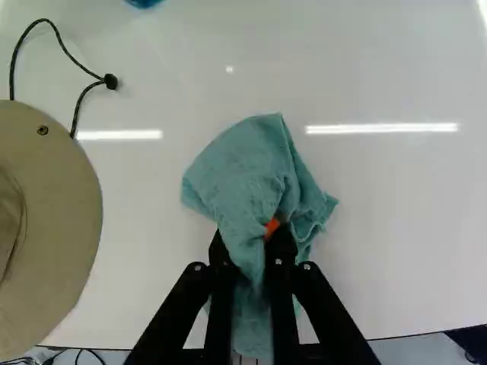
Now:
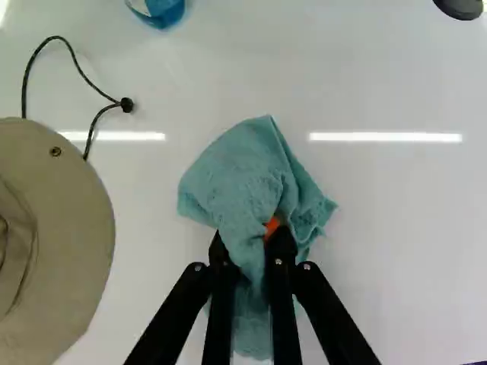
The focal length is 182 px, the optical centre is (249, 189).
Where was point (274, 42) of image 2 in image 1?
[257, 16]
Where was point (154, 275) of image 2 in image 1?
[143, 248]
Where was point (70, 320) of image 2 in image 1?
[59, 295]
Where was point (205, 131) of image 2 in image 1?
[190, 106]
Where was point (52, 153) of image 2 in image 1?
[40, 132]
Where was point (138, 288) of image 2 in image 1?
[127, 261]
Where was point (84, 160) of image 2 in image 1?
[71, 137]
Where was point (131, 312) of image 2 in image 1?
[120, 285]
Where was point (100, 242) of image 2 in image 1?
[87, 217]
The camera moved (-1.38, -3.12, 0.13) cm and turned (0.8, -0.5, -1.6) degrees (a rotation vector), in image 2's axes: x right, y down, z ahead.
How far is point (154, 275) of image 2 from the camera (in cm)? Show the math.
In image 1: (143, 248)
Lens distortion: small
Corrected for the turn = (143, 248) rotated by (-0.8, 0.5, 1.6) degrees = (143, 248)
Disparity in y = 248 − 275 = -27 px
Pixels from centre = 248 − 189 = 59 px
Depth = (focal length × move down − pixels from centre × move ahead) / disparity = (182 × (-3.12) − 59 × 0.13) / (-27) = (-567.84 − 7.67) / (-27) = -575.51 / (-27) = 21.3 cm
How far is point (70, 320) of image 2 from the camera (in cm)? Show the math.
In image 1: (59, 295)
Lens distortion: too large to triangulate
Depth ≈ 19.5 cm
